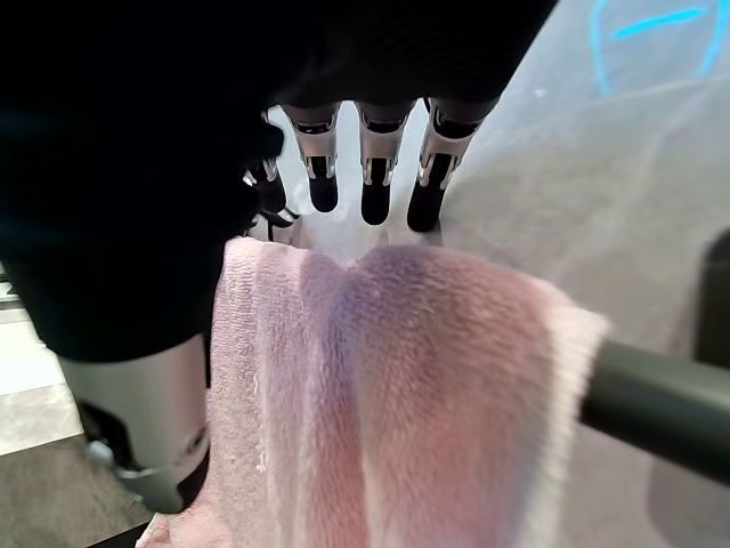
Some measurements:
- What distance is the spot at pixel x=488, y=452 from the camera at (cm)? A rough figure will do. Use a full sentence.
- The spot at pixel x=488, y=452 sits 10 centimeters from the camera.
- Between the spot at pixel x=176, y=493 and the spot at pixel x=630, y=287, what's closest to the camera? Use a full sentence.
- Looking at the spot at pixel x=176, y=493 and the spot at pixel x=630, y=287, what sits nearer the lens is the spot at pixel x=176, y=493.
- Give me the range from the camera to the spot at pixel x=204, y=449. Answer in cm. A rough figure will do. Use a full sentence.
- From the viewpoint of this photo, the spot at pixel x=204, y=449 is 8 centimeters away.
